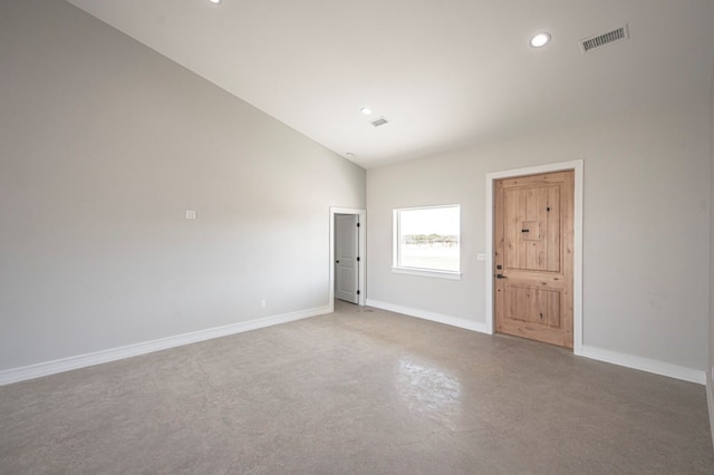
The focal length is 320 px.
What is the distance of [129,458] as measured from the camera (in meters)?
2.13

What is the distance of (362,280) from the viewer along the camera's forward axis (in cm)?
662

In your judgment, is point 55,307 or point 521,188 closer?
point 55,307

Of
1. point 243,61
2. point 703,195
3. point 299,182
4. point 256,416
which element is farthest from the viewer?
point 299,182

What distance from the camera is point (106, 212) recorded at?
3.79 metres

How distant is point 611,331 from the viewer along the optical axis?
3.67 meters

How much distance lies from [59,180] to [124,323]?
1773 millimetres

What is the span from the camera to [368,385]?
124 inches

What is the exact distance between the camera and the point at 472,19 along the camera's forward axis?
2.72 m

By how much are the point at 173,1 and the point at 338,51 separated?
172cm

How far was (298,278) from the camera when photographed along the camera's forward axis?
5.60 meters

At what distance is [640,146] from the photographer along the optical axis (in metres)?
3.46

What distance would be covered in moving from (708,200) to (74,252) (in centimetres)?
656

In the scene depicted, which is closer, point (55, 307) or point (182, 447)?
point (182, 447)

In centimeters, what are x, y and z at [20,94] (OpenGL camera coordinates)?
(-344, 147, -330)

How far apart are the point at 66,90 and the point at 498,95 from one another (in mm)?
4758

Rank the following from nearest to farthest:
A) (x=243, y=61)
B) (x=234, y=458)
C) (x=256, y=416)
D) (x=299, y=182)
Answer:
1. (x=234, y=458)
2. (x=256, y=416)
3. (x=243, y=61)
4. (x=299, y=182)

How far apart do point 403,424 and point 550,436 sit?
41.6 inches

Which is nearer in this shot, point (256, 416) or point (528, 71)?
point (256, 416)

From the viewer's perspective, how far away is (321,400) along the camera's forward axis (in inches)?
113

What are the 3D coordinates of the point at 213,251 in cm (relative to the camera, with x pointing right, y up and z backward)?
(-206, -20, -463)

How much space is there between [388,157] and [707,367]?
4.72 m

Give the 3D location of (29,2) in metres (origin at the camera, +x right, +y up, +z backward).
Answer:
(-3.40, 2.44, -3.36)
